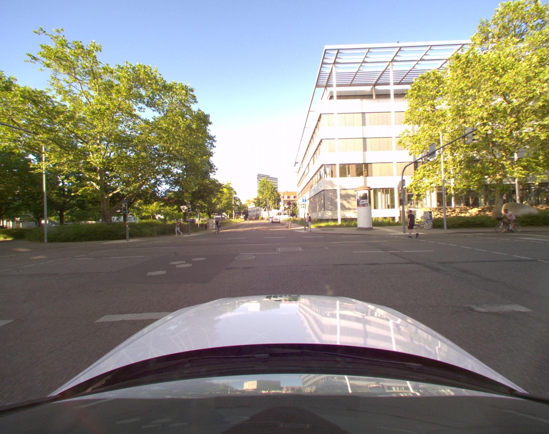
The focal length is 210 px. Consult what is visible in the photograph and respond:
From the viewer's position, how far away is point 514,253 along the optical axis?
7319 millimetres

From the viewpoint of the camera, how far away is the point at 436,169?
22242mm

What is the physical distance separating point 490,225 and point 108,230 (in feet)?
109

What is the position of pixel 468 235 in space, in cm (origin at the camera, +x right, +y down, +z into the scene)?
(1289, 122, 1382)

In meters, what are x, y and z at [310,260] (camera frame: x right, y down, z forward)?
(1.21, 1.45, 7.13)

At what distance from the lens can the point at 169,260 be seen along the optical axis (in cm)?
824

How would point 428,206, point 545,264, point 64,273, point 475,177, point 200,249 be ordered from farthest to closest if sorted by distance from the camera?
1. point 428,206
2. point 475,177
3. point 200,249
4. point 64,273
5. point 545,264

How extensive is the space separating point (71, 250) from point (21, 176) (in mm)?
19143

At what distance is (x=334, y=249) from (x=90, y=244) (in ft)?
61.6

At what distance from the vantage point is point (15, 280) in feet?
20.7

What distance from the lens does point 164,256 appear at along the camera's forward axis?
30.0 feet

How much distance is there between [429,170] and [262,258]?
21666 millimetres

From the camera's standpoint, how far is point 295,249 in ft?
31.8

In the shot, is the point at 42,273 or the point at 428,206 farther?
the point at 428,206

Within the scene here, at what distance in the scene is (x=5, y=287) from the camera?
5.62 m

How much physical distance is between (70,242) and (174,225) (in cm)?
812

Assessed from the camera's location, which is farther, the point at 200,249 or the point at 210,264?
the point at 200,249

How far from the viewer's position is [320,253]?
8.47 metres

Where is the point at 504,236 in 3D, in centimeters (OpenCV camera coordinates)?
(1438, 117, 1296)

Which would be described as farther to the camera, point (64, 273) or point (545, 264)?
point (64, 273)

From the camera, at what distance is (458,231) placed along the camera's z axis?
16.6 metres

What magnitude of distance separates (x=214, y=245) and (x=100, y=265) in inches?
213

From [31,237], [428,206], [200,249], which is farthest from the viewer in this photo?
[428,206]
